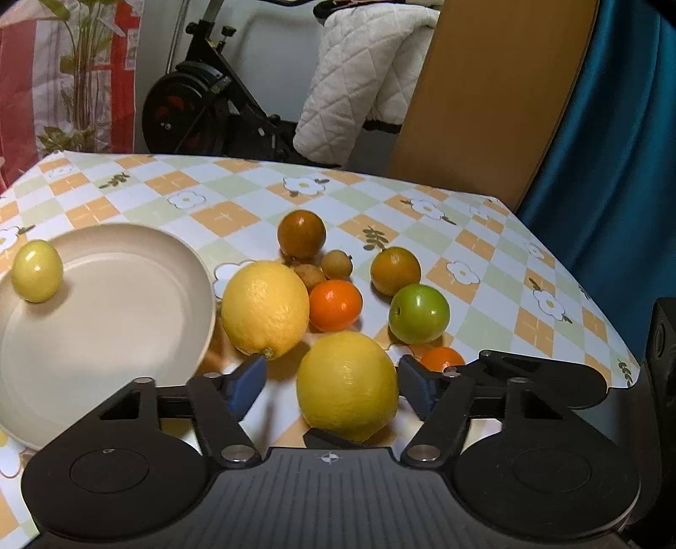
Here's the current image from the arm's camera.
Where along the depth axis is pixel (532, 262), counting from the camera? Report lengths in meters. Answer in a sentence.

Relative to the camera, pixel (532, 262) sits at a depth of 0.410 meters.

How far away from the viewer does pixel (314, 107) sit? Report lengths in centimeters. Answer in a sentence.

The z-distance from the camera to pixel (314, 107) is 72.2 centimeters.

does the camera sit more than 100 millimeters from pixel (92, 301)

yes

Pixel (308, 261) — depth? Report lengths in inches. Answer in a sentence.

Measured from the camera, pixel (308, 261) is 11.4 inches away.

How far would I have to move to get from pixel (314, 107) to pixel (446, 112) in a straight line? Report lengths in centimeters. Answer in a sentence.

Pixel (446, 112) lies at a distance from pixel (314, 107) of about 34.8 centimeters.

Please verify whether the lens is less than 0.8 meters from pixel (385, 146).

no

